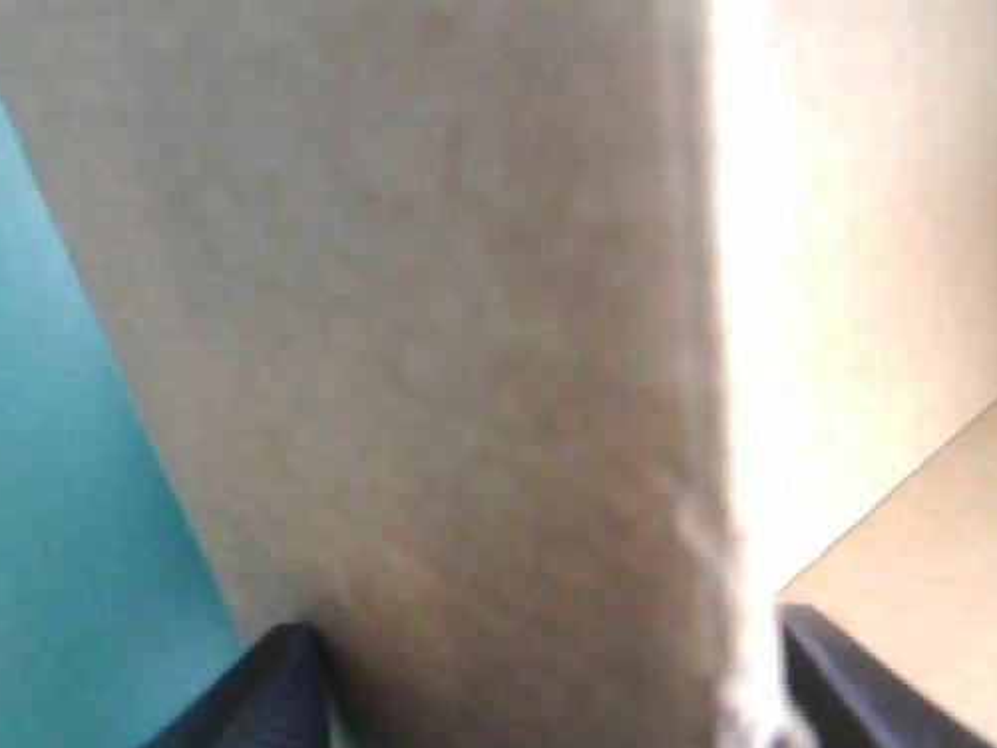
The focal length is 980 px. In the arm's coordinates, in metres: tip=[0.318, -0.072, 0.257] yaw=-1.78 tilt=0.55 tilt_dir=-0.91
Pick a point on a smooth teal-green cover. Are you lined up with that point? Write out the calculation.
Smooth teal-green cover: pixel (66, 617)
Spot straight below the gripper: (546, 686)
Gap right in the picture ≈ -0.064 m
Gap up in the picture ≈ -0.010 m (as if seen from straight overhead; perspective puts the point's pixel above the landing spot)
Picture right, in the arm's axes = (cos(yaw), sin(yaw)) = (cos(-1.78), sin(-1.78)) = (-0.208, -0.978)
Picture up, in the arm's axes = (-sin(yaw), cos(yaw)) = (0.978, -0.208)
Move = gap right * picture right + gap up * picture up = -0.064 * (-0.208, -0.978) + (-0.010) * (0.978, -0.208) = (0.004, 0.065) m
Target = tip + move = (0.318, -0.072) + (0.004, 0.065) = (0.322, -0.007) m
Distance to move = sqrt(0.004^2 + 0.065^2) = 0.065 m
Lined up (within 0.02 m)? 0.065 >= 0.02, so no
